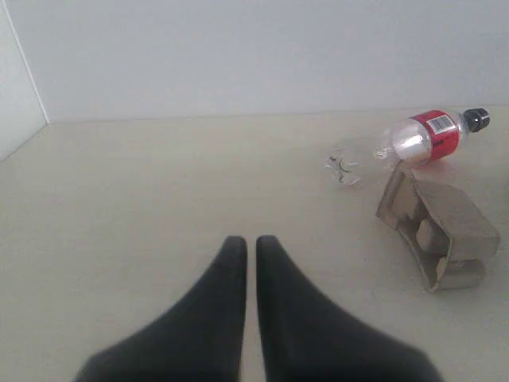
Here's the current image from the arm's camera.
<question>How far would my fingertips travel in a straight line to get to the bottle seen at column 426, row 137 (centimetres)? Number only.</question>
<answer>41.4</answer>
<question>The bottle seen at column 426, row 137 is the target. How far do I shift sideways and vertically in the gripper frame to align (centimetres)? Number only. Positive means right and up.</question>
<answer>(20.6, -5.3)</answer>
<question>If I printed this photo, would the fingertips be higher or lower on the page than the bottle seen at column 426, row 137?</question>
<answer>lower</answer>
